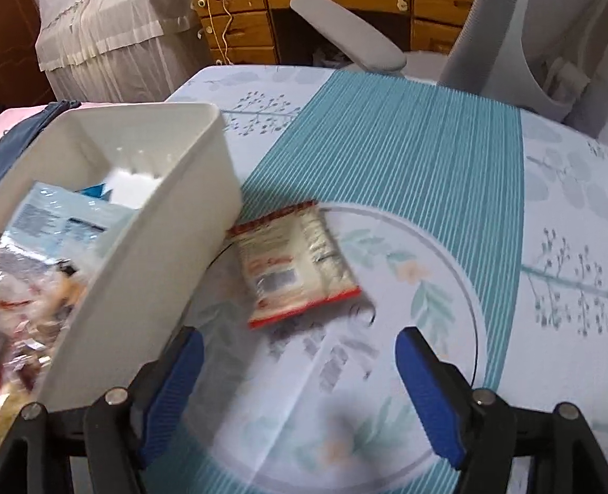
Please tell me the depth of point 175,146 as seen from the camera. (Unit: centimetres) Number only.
23.4
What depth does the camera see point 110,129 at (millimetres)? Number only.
250
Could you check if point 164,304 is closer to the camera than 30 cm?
Yes
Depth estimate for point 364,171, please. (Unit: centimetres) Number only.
24.9
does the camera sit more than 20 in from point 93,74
Yes
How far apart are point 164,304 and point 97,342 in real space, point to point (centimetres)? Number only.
5.2
